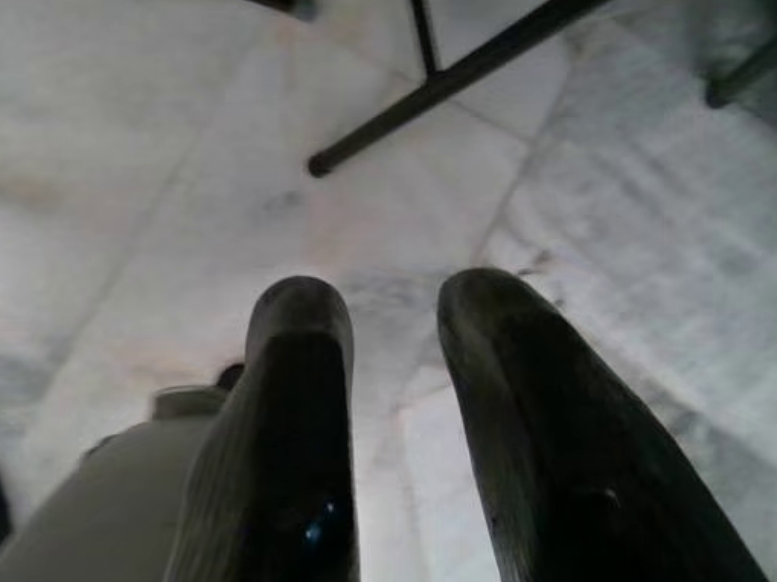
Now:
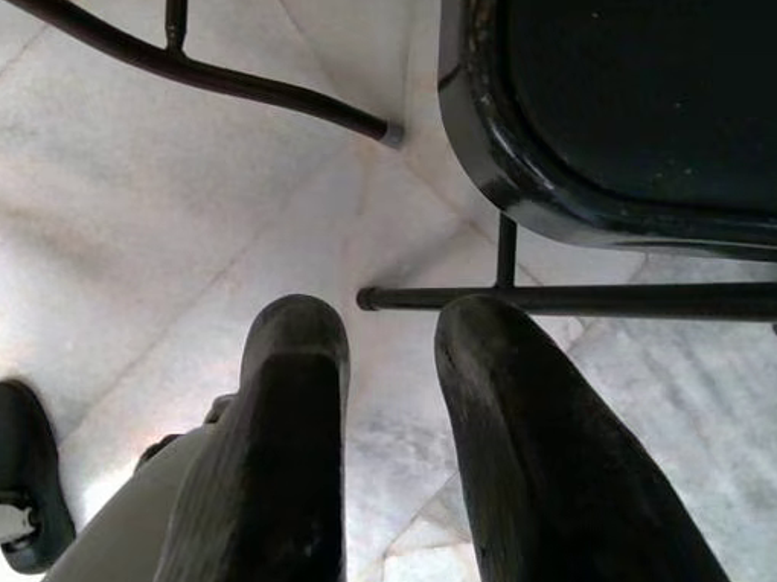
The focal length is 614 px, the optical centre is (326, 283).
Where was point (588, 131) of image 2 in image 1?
out of view
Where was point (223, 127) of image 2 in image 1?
[139, 40]
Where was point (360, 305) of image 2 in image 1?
[313, 173]
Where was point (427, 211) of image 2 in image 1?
[353, 71]
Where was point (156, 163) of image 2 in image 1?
[83, 90]
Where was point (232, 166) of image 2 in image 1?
[157, 75]
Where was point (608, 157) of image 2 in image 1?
out of view
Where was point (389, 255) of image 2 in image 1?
[328, 121]
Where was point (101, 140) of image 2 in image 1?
[24, 81]
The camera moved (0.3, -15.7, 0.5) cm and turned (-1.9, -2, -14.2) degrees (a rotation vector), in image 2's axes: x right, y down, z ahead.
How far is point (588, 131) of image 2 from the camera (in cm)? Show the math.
In image 1: out of view, so can't triangulate
Depth ≈ 22.9 cm
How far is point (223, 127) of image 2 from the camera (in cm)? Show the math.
In image 1: (139, 40)
Lens distortion: small
With the camera's turn undone = (139, 40) rotated by (1.9, 2, 14.2) degrees = (227, -18)
Shift in y = -18 − 127 = -145 px
Pixels from centre = -18 − 283 = -301 px
Depth = (focal length × move down − pixels from centre × move ahead) ÷ shift = (614 × (-15.7) − (-301) × 0.5) ÷ (-145) = (-9639.8 − (-150.5)) ÷ (-145) = -9489.3 ÷ (-145) = 65.4 cm
